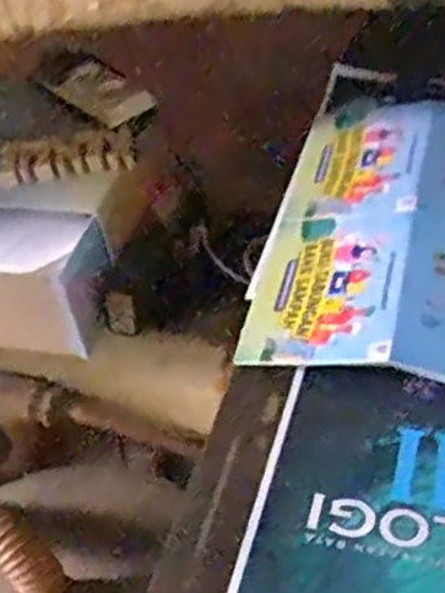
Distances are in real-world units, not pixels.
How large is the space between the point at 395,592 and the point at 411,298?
0.668ft

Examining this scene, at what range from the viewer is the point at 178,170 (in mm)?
851

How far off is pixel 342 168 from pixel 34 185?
0.346 metres

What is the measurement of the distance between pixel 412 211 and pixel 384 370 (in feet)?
0.515

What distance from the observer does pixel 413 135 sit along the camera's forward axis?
2.263ft

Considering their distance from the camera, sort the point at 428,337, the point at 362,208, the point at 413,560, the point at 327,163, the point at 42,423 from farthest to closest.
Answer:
the point at 42,423 → the point at 327,163 → the point at 362,208 → the point at 428,337 → the point at 413,560

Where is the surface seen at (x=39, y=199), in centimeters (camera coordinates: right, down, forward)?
(-19.2, -10.2, 85.9)

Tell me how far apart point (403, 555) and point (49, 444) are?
2.256 feet

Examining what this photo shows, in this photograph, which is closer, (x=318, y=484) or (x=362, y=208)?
(x=318, y=484)

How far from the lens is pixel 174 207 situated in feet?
2.891

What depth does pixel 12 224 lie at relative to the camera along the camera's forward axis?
877 mm

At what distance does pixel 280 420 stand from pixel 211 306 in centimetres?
42.3

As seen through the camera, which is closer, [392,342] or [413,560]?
[413,560]

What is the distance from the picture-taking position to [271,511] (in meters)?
0.461

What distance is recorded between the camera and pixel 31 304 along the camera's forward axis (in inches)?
31.00

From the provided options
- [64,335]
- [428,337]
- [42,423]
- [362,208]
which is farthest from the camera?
[42,423]

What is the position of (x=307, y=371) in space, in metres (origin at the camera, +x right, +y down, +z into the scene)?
(0.057, 0.050, 0.525)

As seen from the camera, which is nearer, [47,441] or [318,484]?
[318,484]

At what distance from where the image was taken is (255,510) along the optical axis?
0.460 metres

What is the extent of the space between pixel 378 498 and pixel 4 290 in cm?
46.2

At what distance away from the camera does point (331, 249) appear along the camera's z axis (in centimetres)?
60.2

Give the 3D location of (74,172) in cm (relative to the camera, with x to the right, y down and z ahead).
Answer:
(-15.7, -13.1, 86.6)

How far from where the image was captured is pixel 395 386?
0.507 m
